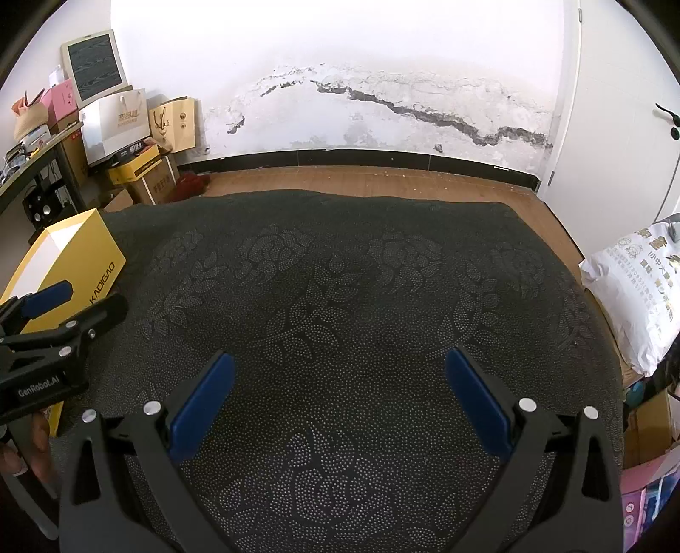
[INFO] real distance the surface at (253,278) to the surface at (492,323) (millimeters): 266
[INFO] the surface at (253,278) range from camera (millimeters): 285
[INFO] sensor-to-surface at (468,225) distance (millimeters): 351
[INFO] the surface at (134,303)/the surface at (292,427) closer to camera: surface at (292,427)
[INFO] the surface at (292,427) ↔ the surface at (261,175) distance (millimeters): 1536
